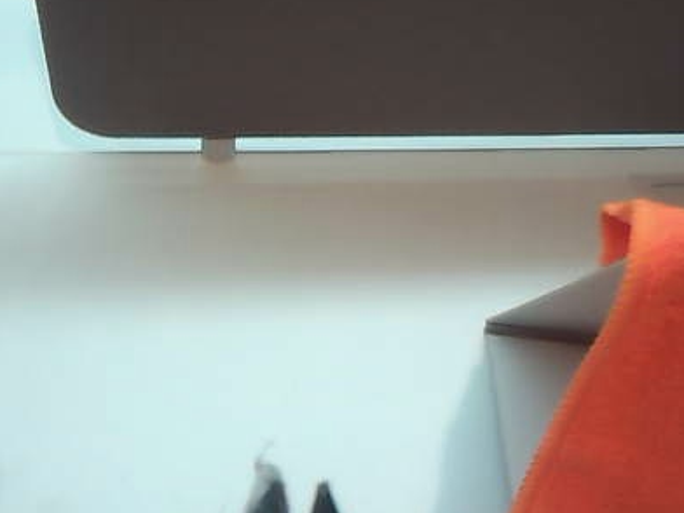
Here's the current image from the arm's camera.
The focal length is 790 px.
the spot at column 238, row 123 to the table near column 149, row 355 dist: 0.17m
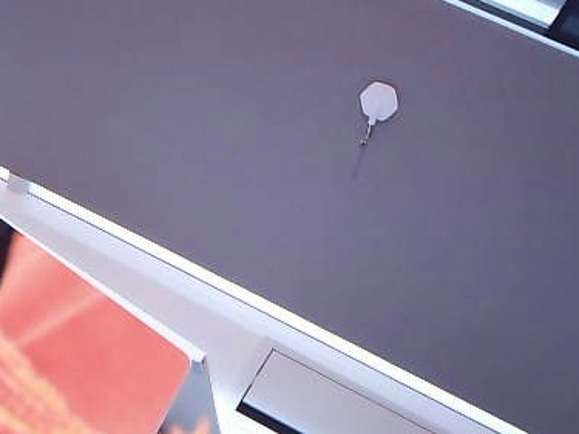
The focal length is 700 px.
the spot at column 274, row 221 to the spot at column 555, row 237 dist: 0.24m
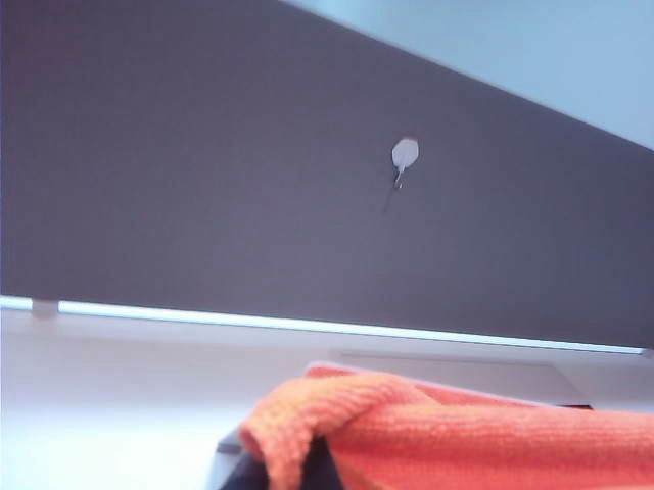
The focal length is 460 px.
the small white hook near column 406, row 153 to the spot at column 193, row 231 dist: 0.23m
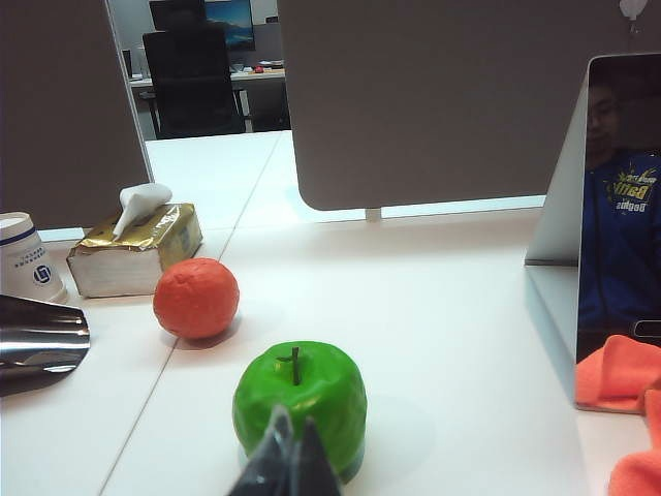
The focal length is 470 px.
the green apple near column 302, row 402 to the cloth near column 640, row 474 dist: 0.18m
